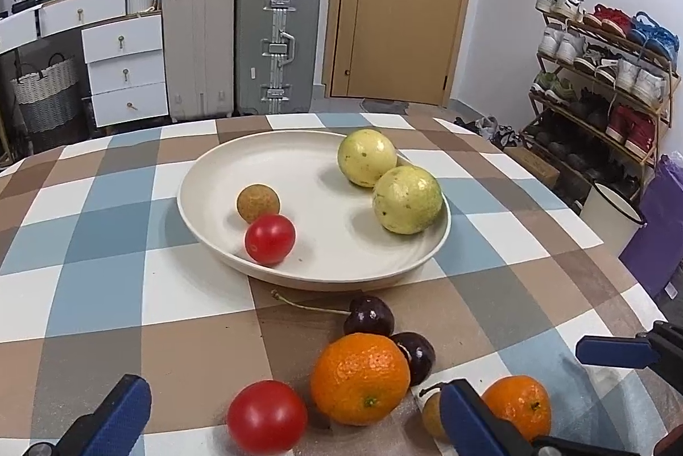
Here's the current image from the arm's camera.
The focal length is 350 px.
(1) If the two were slid sideways, each keeping its distance from the camera, until they overlapped in the picture, which of the small tan fruit at x=257, y=199 or the large red tomato at x=267, y=418 would be partly hidden?
Solution: The small tan fruit.
(2) Which side of the small tan fruit at x=257, y=199, right or left in the camera view, faces away from the orange at x=361, y=377?
Solution: Left.
(3) Sweeping the orange at x=361, y=377 away from the small tan fruit at x=257, y=199 means moving it which way in the image, right or left?
Solution: Right.
(4) After rotating the image 180 degrees, would the large red tomato at x=267, y=418 be shown higher than the small tan fruit at x=257, y=199?
Solution: Yes.
